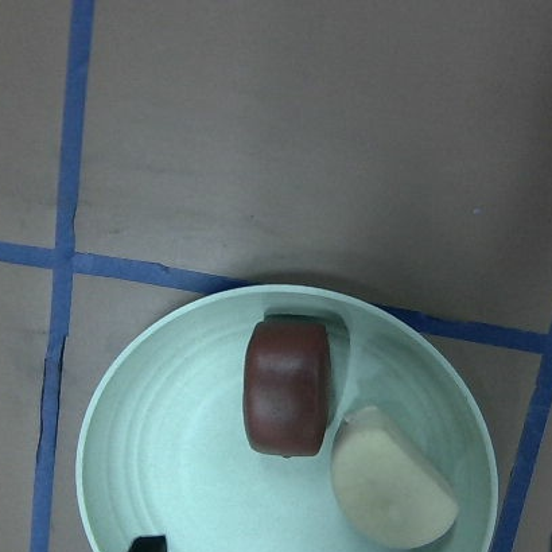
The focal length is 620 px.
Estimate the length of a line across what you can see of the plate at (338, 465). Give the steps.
Physical span ≈ 19.7 cm
Edges: (77, 465), (494, 465)
Apparent span = 494 − 77 = 417 px
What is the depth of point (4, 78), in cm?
29.0
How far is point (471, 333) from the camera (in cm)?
29.7
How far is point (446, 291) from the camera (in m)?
0.294
